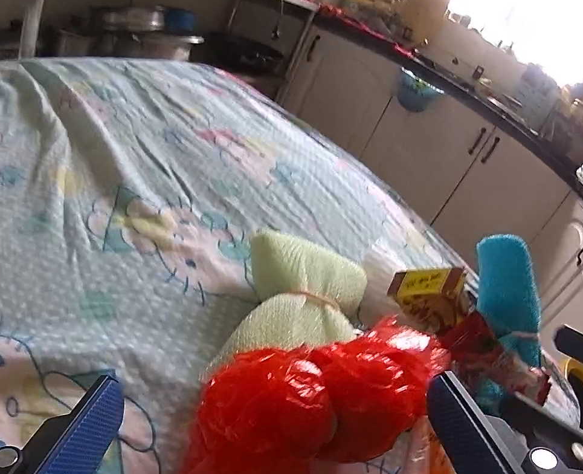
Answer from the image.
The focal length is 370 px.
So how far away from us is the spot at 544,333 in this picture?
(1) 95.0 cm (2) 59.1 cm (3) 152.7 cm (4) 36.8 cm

(1) 95.0 cm

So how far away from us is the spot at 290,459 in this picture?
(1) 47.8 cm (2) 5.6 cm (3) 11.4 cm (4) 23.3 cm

(3) 11.4 cm

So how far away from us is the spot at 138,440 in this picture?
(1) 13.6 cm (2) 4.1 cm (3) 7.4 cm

(1) 13.6 cm

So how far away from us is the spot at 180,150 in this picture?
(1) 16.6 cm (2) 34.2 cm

(2) 34.2 cm

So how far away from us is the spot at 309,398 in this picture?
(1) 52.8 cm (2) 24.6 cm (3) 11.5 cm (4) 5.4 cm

(3) 11.5 cm

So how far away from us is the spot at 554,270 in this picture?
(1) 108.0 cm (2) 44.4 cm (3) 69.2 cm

(1) 108.0 cm

